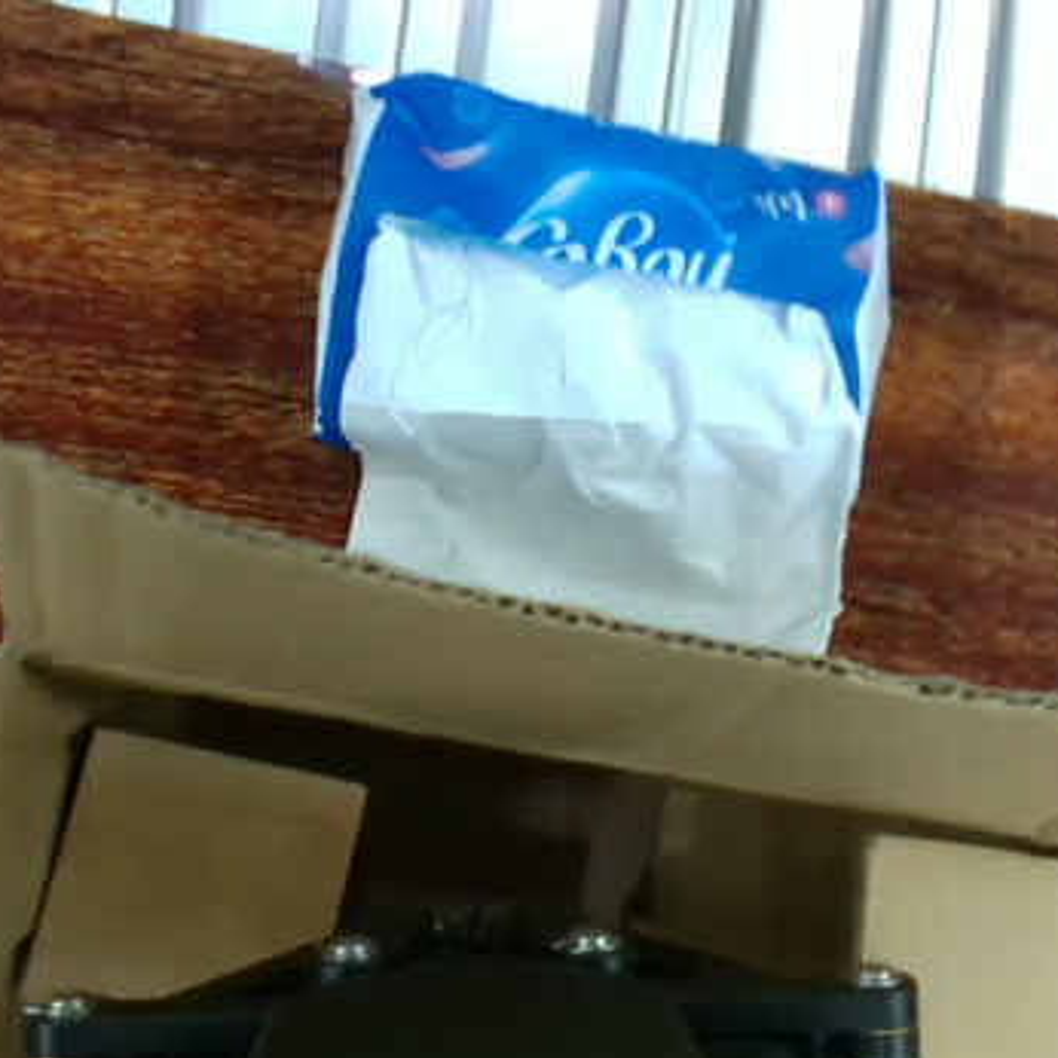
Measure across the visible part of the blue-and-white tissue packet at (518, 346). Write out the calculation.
Actual size ≈ 14.0 cm
Opposite edges: (323, 311), (867, 409)
Apparent size = √((867 − 323)² + (409 − 311)²) = 553 px
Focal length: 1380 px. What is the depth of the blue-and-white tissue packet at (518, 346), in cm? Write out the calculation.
Distance from the camera = focal length × actual size ÷ apparent size = 1380 × 14.0 ÷ 553 = 34.9 cm
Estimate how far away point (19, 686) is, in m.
0.235
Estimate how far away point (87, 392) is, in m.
0.378
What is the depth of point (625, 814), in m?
0.383
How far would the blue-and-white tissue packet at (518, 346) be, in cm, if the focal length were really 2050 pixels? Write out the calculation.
Distance from the camera = focal length × actual size ÷ apparent size = 2050 × 14.0 ÷ 553 = 51.9 cm
